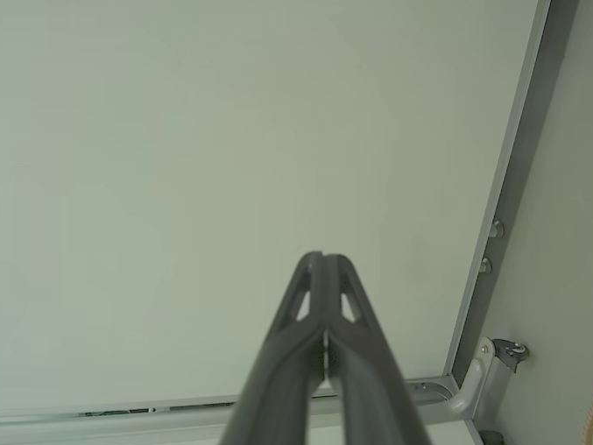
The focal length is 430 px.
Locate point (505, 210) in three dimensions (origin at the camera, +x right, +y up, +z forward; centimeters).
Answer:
(45.0, 2.7, 91.5)

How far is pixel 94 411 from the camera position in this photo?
98.3 centimetres

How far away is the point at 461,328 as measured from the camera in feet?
3.23

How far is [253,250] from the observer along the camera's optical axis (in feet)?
2.72

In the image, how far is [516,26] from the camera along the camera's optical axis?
2.190 feet

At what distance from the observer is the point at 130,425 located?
3.034ft

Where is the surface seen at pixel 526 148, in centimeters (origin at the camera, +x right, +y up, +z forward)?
(45.3, 14.7, 84.4)

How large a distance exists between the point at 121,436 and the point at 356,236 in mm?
665

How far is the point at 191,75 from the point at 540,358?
79.4cm

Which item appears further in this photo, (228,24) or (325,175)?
(325,175)

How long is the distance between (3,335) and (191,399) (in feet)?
1.35

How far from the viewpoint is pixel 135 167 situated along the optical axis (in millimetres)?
722

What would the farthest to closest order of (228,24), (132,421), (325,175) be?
1. (132,421)
2. (325,175)
3. (228,24)

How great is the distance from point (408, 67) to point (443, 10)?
0.294 feet

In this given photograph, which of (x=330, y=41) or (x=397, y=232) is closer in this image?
(x=330, y=41)

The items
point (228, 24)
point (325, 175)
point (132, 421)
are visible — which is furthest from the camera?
point (132, 421)

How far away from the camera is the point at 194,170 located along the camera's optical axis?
2.432 feet

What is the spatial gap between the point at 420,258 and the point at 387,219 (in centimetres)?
12.5

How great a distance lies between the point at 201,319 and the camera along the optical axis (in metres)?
0.89

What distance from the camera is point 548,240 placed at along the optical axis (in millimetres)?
769

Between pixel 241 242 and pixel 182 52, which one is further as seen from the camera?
pixel 241 242

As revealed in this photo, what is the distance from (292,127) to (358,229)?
23.3 cm

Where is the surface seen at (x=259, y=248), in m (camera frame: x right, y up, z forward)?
(-0.070, -0.049, 0.830)
